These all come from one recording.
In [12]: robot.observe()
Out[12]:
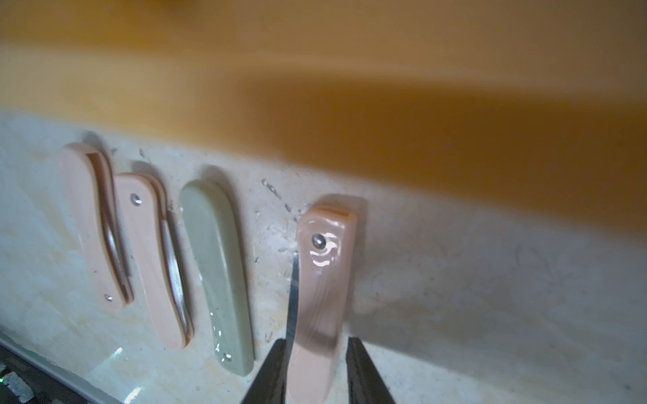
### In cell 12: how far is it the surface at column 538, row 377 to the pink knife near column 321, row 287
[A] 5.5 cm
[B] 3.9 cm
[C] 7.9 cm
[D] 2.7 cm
[C] 7.9 cm

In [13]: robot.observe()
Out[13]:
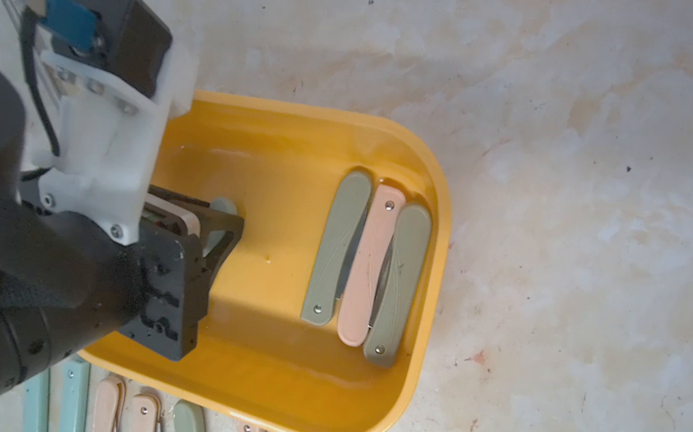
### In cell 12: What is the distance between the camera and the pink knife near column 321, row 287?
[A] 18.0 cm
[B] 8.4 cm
[B] 8.4 cm

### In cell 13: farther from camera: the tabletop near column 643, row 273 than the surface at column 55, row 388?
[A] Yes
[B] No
[B] No

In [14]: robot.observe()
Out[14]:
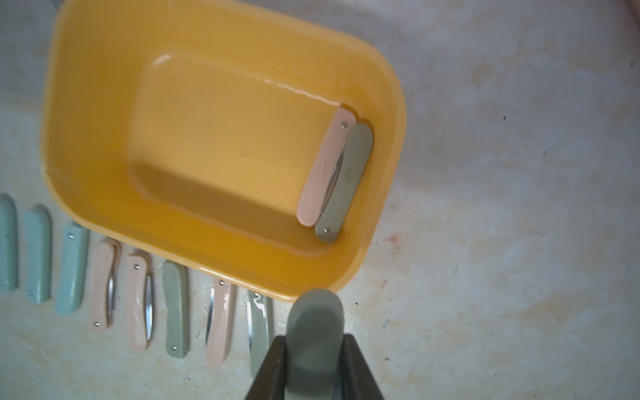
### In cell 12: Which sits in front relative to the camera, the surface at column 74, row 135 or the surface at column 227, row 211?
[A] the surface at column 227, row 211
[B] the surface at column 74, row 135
[A] the surface at column 227, row 211

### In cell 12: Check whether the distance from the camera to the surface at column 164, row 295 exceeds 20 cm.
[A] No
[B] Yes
[A] No

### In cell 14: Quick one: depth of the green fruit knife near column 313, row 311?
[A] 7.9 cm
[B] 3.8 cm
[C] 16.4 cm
[A] 7.9 cm

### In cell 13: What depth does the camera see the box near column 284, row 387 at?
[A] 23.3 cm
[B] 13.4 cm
[A] 23.3 cm

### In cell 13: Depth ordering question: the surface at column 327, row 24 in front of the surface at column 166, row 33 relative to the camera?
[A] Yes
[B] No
[B] No

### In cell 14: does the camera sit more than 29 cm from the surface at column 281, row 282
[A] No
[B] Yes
[A] No

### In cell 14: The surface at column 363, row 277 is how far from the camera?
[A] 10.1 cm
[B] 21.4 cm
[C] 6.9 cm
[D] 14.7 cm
[B] 21.4 cm

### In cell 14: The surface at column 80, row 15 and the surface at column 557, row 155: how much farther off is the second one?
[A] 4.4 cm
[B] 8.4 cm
[A] 4.4 cm

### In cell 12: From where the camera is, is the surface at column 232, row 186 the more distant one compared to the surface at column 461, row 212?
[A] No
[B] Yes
[B] Yes

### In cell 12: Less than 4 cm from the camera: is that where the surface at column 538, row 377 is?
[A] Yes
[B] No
[B] No

